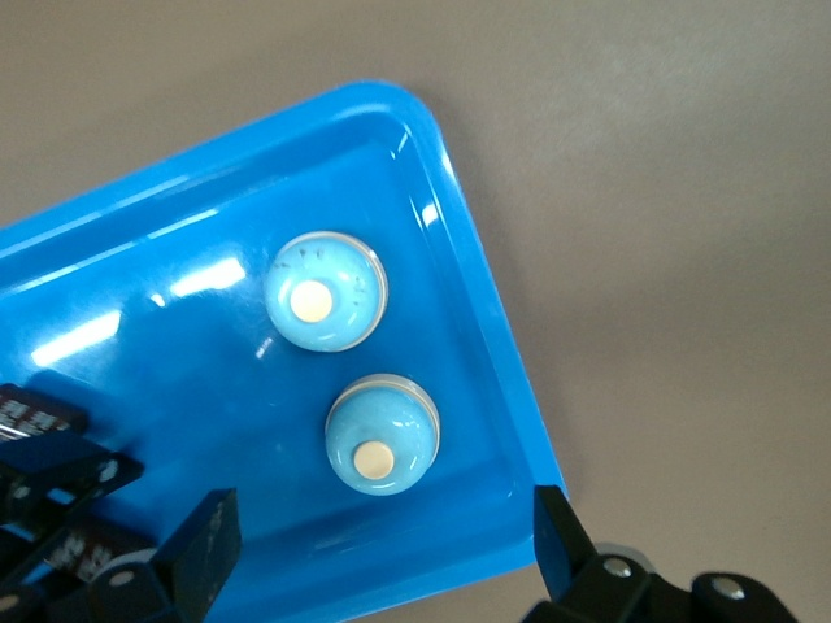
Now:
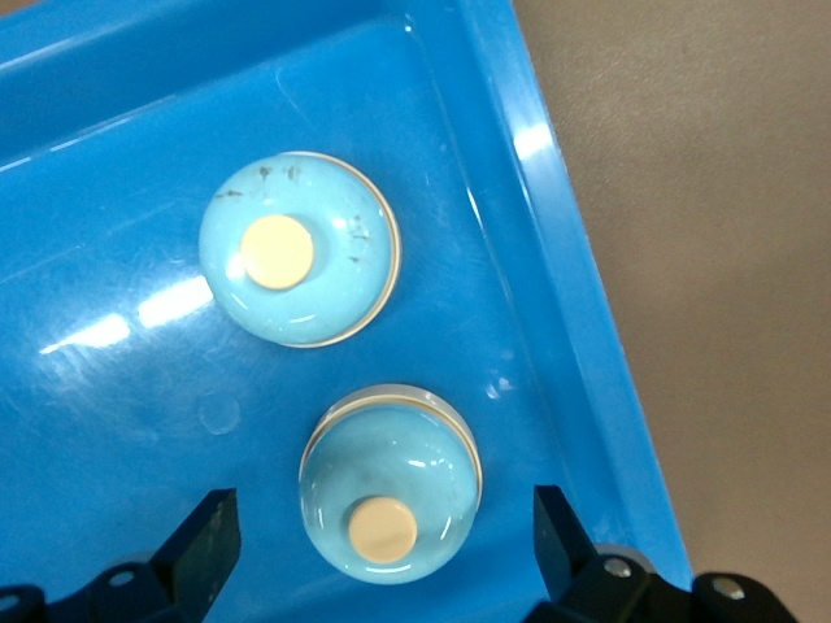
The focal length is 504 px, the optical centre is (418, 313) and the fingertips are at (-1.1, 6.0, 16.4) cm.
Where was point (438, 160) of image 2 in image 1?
[409, 231]
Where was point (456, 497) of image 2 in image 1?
[419, 443]
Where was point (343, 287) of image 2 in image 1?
[349, 319]
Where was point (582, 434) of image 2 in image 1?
[497, 402]
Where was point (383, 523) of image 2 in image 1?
[374, 457]
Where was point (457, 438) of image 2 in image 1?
[421, 406]
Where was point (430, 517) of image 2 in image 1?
[402, 453]
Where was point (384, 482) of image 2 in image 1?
[375, 432]
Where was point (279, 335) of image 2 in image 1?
[312, 346]
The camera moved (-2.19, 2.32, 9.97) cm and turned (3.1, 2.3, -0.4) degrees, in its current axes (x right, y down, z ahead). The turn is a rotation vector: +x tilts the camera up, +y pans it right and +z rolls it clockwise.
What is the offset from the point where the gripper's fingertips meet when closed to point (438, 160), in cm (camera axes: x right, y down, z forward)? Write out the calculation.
In image 1: (409, 231)
Lens distortion: small
Corrected for the turn = (409, 231) rotated by (-3.1, -2.3, 0.4) degrees = (389, 259)
Shift in y = 259 - 160 = 99 px
Pixels from centre = 259 - 313 = -54 px
Depth = (focal length × move down - pixels from centre × move ahead) / shift = (504 × 2.32 - (-54) × 9.97) / 99 = (1169.28 - (-538.38)) / 99 = 1707.66 / 99 = 17.2 cm
Right of the camera = (x - centre x) × depth / focal length = (438 - 418) × 17.2 / 504 = 0.7 cm
Down from the camera = (y - centre y) × depth / focal length = (160 - 313) × 17.2 / 504 = -5.2 cm
From the fingertips = (right, down, depth) - fingertips = (0.7, -5.2, 17.2) - (-1.1, 6.0, 16.4) = (1.8, -11.2, 0.8) cm
Would closing now pinch that exact spot? no
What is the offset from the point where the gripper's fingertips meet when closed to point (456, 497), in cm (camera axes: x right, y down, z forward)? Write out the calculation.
In image 1: (419, 443)
Lens distortion: small
Corrected for the turn = (419, 443) rotated by (-3.1, -2.3, 0.4) degrees = (398, 473)
Shift in x = 398 - 456 = -58 px
Pixels from centre = 398 - 418 = -20 px
Depth = (focal length × move right - pixels from centre × move ahead) / shift = (504 × (-2.19) - (-20) × 9.97) / (-58) = (-1103.76 - (-199.4)) / (-58) = -904.36 / (-58) = 15.6 cm
Right of the camera = (x - centre x) × depth / focal length = (456 - 418) × 15.6 / 504 = 1.2 cm
Down from the camera = (y - centre y) × depth / focal length = (497 - 313) × 15.6 / 504 = 5.7 cm
From the fingertips = (right, down, depth) - fingertips = (1.2, 5.7, 15.6) - (-1.1, 6.0, 16.4) = (2.3, -0.3, -0.8) cm
Would closing now pinch that exact spot? maybe
